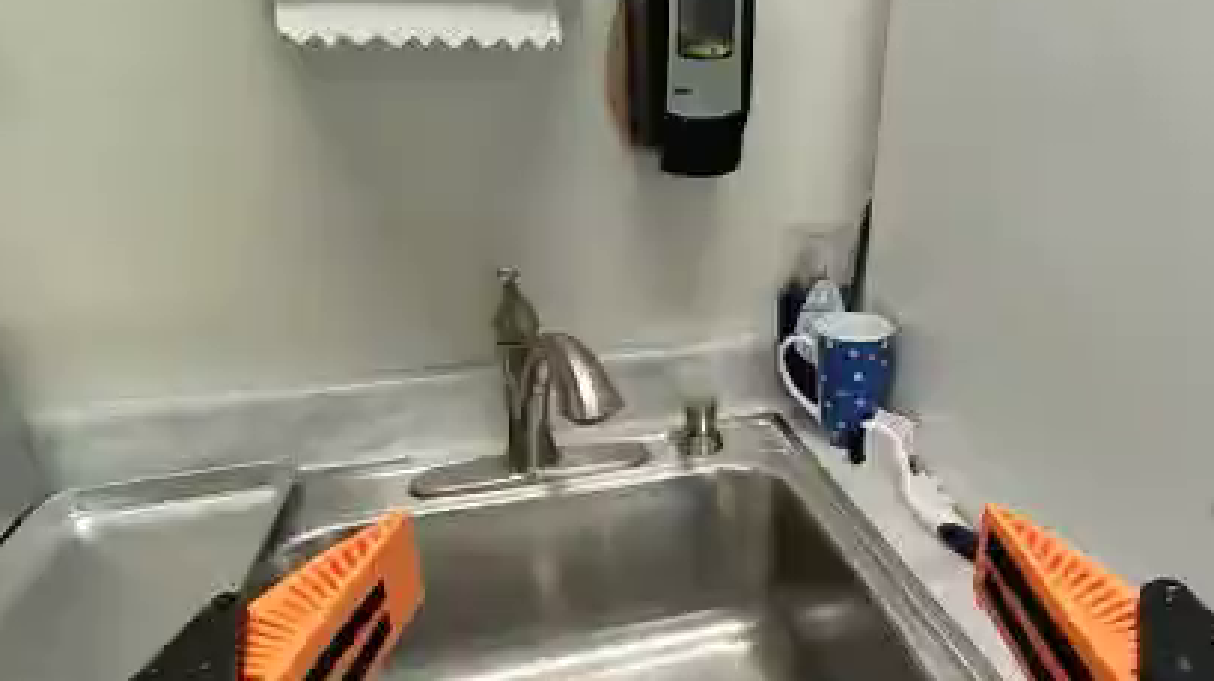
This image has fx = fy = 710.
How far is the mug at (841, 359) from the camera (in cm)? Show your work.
Real size ≈ 11.4 cm
Edge pixels: (815, 329), (881, 405)
Size in pixels = √((881 − 815)² + (405 − 329)²) = 101 px
Depth = focal length × real size ÷ size in pixels = 710 × 11.4 ÷ 101 = 80.1 cm
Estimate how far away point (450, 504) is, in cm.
74.0
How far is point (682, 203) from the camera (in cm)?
83.6
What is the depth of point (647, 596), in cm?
81.3
